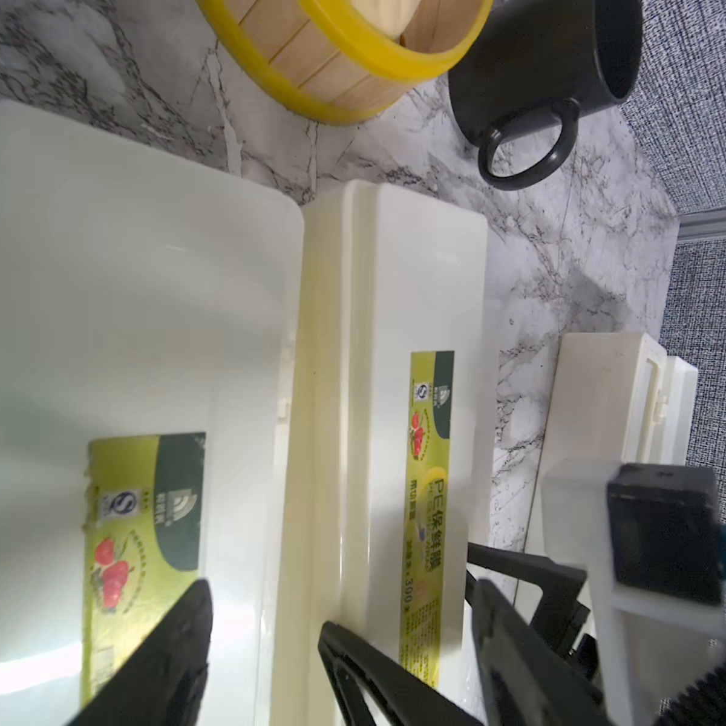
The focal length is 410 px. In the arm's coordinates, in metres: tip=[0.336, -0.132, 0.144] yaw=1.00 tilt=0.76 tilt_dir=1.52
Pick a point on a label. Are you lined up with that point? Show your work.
Label: at (145, 495)
Where the gripper would land if lowered vertically: (243, 524)
Gap right in the image ~ -0.029 m
Gap up in the image ~ 0.018 m
Image right, in the arm's axes = (cos(yaw), sin(yaw)) = (cos(1.00), sin(1.00)) = (0.540, 0.841)
Image up, in the arm's axes = (-sin(yaw), cos(yaw)) = (-0.841, 0.540)
Move = gap right * image right + gap up * image up = -0.029 * (0.540, 0.841) + 0.018 * (-0.841, 0.540) = (-0.031, -0.015) m
Target = tip + move = (0.336, -0.132) + (-0.031, -0.015) = (0.305, -0.147) m
Length of the move = sqrt((-0.031)**2 + (-0.015)**2) = 0.034 m
Lined up (within 0.02 m)? 0.034 >= 0.02, so no
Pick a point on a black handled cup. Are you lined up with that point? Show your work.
Black handled cup: at (548, 66)
Where the gripper would land if lowered vertically: (243, 524)
Gap right in the image ~ 0.209 m
Gap up in the image ~ 0.202 m
Image right, in the arm's axes = (cos(yaw), sin(yaw)) = (cos(1.00), sin(1.00)) = (0.540, 0.841)
Image up, in the arm's axes = (-sin(yaw), cos(yaw)) = (-0.841, 0.540)
Move = gap right * image right + gap up * image up = 0.209 * (0.540, 0.841) + 0.202 * (-0.841, 0.540) = (-0.057, 0.285) m
Target = tip + move = (0.336, -0.132) + (-0.057, 0.285) = (0.279, 0.153) m
Length of the move = sqrt((-0.057)**2 + 0.285**2) = 0.291 m
Lined up (within 0.02 m)? 0.291 >= 0.02, so no
